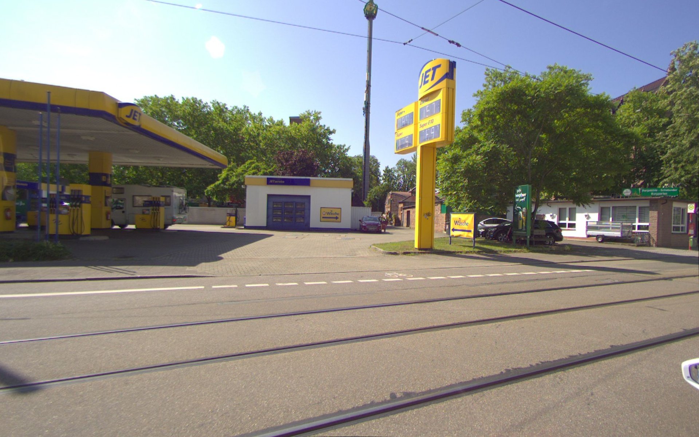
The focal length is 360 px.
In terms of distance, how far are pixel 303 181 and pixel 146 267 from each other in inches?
853

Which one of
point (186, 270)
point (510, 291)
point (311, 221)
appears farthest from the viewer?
point (311, 221)

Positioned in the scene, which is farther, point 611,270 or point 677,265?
point 677,265

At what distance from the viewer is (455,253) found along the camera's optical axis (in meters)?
15.4

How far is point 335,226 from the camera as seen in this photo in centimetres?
3156

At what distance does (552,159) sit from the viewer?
2108 cm

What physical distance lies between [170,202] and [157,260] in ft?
49.2

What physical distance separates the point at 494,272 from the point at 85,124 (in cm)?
1722

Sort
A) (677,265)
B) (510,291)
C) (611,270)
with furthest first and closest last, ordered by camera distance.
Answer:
1. (677,265)
2. (611,270)
3. (510,291)

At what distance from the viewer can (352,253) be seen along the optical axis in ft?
46.5

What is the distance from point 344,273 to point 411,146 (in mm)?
9213

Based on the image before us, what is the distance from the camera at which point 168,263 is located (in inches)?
414

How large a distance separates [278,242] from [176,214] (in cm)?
1121

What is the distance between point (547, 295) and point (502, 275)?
94.8 inches

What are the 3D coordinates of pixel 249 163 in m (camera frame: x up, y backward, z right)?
(6.89, -44.73, -12.82)

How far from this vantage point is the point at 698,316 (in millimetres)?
6031

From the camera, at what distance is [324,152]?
53199 mm

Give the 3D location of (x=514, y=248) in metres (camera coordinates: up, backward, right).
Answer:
(-1.32, -17.97, 8.15)

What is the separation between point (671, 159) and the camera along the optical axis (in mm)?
42333

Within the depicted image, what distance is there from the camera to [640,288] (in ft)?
28.4

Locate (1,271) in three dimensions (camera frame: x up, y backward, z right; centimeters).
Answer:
(-113, -836, -818)

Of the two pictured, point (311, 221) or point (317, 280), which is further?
point (311, 221)

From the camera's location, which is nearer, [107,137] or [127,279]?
[127,279]
